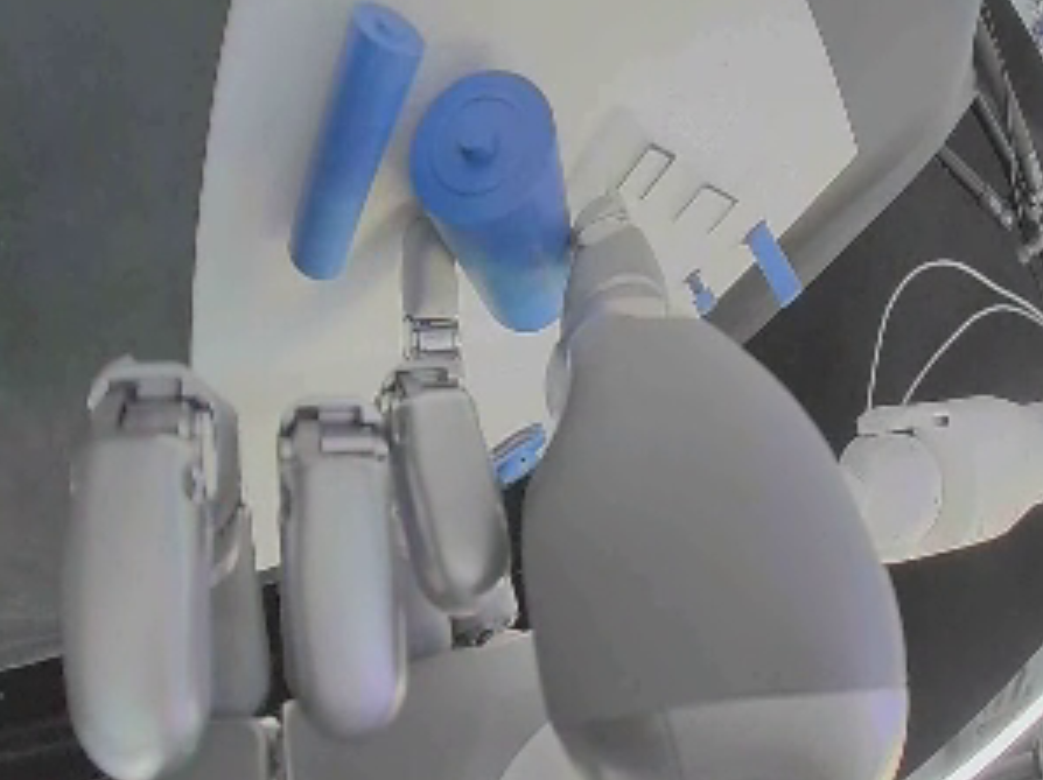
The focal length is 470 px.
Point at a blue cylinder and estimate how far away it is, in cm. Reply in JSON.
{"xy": [383, 50], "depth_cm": 7.0}
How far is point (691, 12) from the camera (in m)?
0.12
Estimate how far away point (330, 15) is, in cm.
7.4
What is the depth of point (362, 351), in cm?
16.3
